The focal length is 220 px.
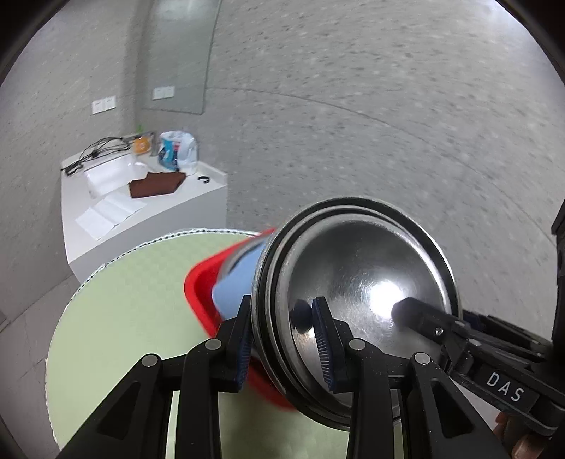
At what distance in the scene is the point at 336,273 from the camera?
0.133 m

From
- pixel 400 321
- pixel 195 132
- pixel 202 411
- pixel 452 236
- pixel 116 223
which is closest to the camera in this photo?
pixel 202 411

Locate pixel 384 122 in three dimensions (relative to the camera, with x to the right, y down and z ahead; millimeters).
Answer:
(199, -243, 344)

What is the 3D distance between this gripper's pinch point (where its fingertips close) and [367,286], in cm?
5.9

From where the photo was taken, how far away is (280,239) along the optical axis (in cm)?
11.8

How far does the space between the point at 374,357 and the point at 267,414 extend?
22.8cm

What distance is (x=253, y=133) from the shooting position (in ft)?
1.814

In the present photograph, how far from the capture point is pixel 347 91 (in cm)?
35.3

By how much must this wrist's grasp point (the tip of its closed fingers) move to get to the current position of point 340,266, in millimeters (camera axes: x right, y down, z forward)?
(37, -22, 4)

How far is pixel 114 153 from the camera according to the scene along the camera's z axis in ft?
2.918

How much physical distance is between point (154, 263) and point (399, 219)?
1.266 feet

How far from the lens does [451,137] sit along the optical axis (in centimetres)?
27.3

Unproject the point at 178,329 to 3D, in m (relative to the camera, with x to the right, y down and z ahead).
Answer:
(-0.152, 0.121, 0.273)

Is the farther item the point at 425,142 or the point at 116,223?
the point at 116,223

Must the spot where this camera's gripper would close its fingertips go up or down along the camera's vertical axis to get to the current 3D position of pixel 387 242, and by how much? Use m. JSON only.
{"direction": "up", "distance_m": 0.038}

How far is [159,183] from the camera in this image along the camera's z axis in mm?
663

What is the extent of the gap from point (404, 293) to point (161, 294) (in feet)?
1.099

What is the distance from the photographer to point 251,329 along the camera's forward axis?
0.318ft

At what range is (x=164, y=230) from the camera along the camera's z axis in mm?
587

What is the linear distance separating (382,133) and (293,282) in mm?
392

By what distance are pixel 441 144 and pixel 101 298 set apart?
0.660 metres

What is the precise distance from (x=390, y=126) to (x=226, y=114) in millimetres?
484

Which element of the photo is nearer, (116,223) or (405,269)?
(405,269)

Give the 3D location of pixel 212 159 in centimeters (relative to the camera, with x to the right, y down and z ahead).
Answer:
(-25.5, -31.2, 71.1)

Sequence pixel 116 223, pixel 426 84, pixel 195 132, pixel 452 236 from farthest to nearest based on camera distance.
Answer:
pixel 195 132 → pixel 116 223 → pixel 452 236 → pixel 426 84

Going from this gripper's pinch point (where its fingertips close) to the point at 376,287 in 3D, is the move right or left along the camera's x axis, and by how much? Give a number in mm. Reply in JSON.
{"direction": "right", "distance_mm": 65}

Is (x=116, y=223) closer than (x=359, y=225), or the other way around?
(x=359, y=225)
